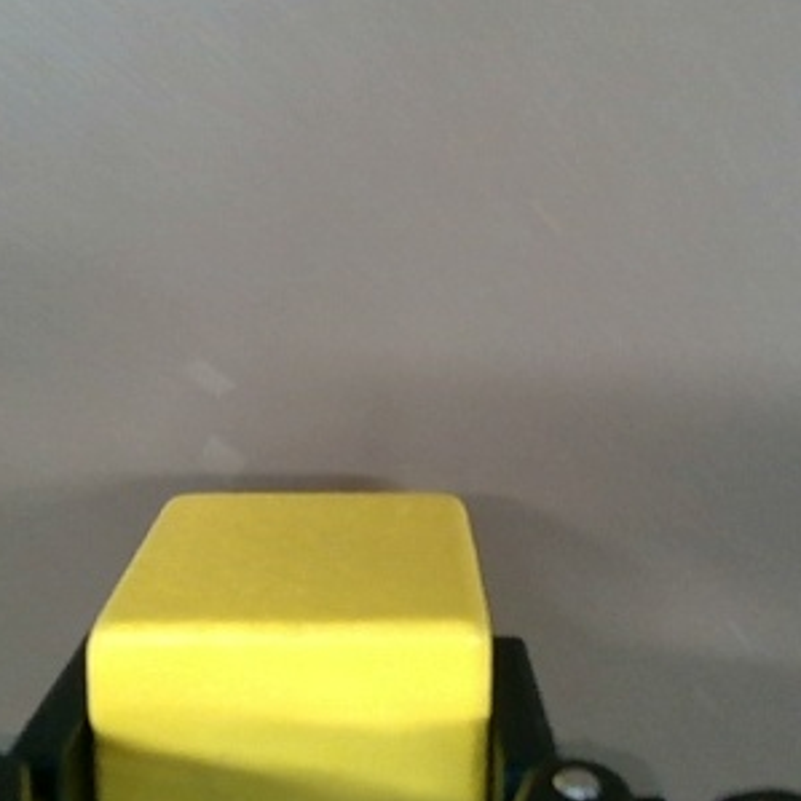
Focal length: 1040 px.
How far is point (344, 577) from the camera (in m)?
0.137
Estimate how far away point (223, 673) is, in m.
0.121
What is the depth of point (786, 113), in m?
0.178
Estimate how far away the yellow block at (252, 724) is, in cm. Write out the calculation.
True span ≈ 4.7 cm
Edge pixels: (92, 724), (488, 724)
Span in the image = 488 − 92 = 396 px
Depth = focal length × true span / span in the image = 1040 × 4.7 / 396 = 12.3 cm
